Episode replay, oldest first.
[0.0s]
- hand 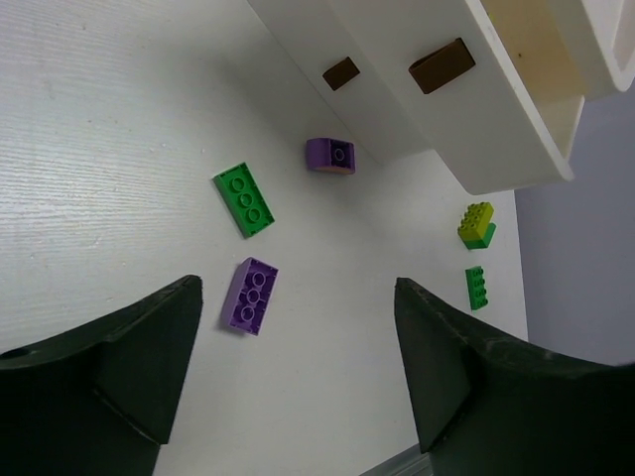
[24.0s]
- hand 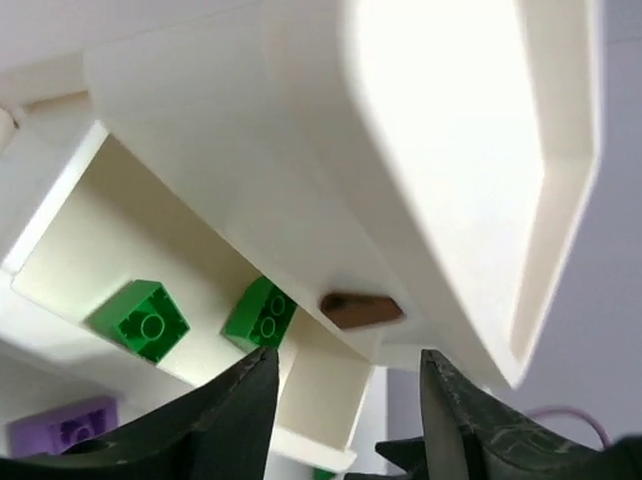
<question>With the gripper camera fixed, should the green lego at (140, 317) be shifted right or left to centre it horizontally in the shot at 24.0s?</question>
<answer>Right</answer>
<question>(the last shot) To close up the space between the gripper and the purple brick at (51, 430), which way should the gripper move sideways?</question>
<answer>Left</answer>
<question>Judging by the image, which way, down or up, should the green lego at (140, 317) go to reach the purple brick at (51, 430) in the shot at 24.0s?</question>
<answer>Down</answer>
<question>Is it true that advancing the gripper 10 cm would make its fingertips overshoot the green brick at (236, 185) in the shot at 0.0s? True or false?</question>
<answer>False</answer>
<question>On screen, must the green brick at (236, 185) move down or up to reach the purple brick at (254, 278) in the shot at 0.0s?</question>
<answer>Down</answer>
